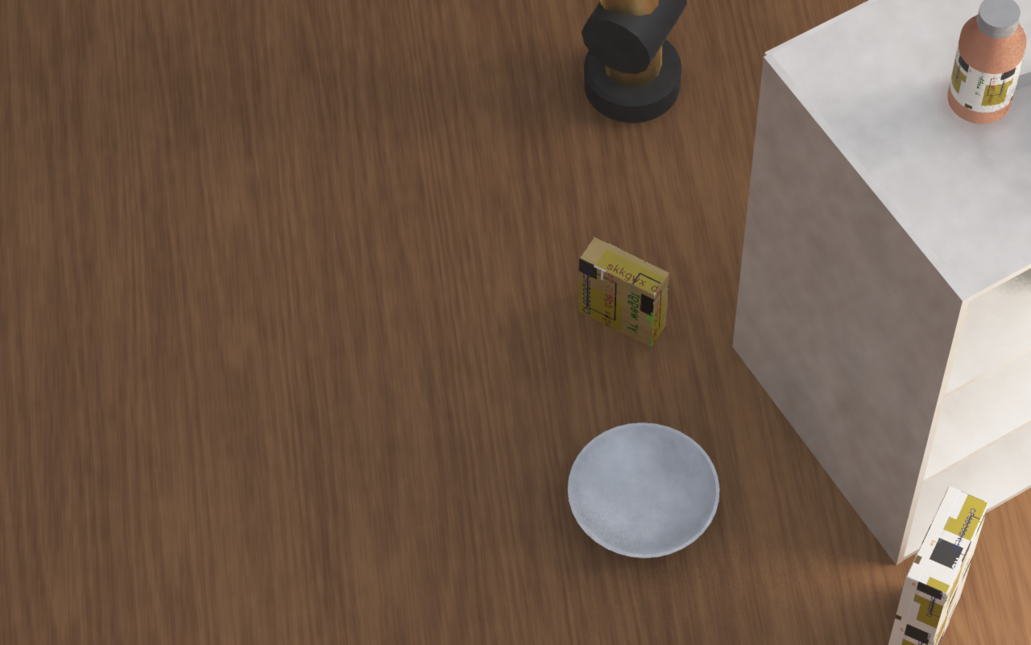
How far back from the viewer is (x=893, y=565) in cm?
222.4

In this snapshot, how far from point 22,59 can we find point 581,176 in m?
0.575

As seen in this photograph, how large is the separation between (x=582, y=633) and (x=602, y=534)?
0.091 m

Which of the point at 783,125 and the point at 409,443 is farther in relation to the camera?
the point at 409,443

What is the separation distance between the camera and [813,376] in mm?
2192

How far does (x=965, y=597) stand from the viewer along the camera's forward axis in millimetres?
2207

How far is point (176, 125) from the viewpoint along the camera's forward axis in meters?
2.485

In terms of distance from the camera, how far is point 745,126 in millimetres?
2472

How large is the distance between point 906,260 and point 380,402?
0.601 meters

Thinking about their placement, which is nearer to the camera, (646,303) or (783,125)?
(783,125)

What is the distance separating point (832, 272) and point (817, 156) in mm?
122

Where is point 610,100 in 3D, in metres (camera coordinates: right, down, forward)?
(0.092, -0.215, 2.452)

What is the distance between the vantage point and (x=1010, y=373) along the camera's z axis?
214.9 centimetres

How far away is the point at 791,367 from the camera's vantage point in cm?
223.0

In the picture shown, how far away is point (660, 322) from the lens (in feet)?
7.643

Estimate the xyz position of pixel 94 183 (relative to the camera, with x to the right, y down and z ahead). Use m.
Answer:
(-0.407, -0.134, 2.451)

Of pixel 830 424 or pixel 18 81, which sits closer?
pixel 830 424
